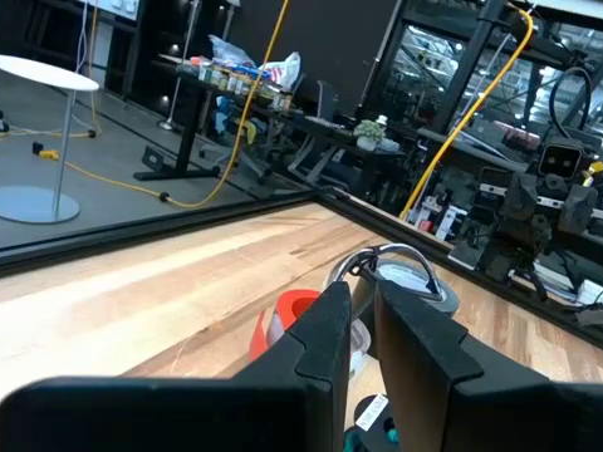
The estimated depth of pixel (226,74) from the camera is 2.37 metres.
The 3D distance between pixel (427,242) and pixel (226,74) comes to 1.94 metres.
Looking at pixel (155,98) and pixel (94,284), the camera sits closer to pixel (94,284).
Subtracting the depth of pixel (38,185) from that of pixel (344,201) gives -1.45 metres.
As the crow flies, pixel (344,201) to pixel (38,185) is 2.14 metres.
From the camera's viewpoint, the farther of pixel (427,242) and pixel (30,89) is pixel (30,89).
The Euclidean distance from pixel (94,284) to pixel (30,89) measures 4.58 metres.
